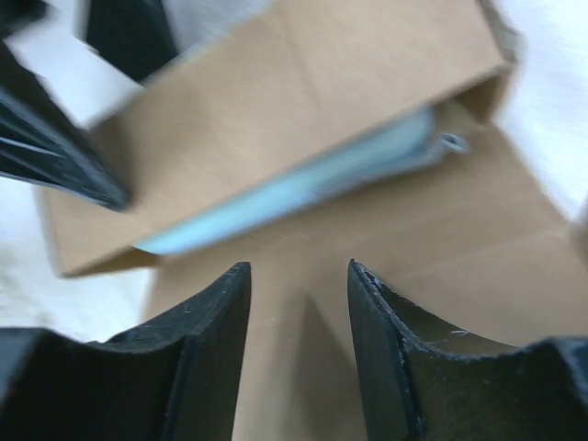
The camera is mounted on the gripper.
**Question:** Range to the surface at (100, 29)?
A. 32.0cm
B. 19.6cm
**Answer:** B. 19.6cm

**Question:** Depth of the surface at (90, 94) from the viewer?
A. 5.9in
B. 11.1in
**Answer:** B. 11.1in

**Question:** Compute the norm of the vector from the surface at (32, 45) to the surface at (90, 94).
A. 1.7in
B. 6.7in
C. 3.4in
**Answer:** C. 3.4in

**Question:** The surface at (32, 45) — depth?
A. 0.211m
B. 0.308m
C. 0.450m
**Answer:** B. 0.308m

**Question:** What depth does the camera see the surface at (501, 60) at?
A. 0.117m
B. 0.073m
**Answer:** A. 0.117m

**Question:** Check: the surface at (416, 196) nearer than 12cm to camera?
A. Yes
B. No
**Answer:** B. No

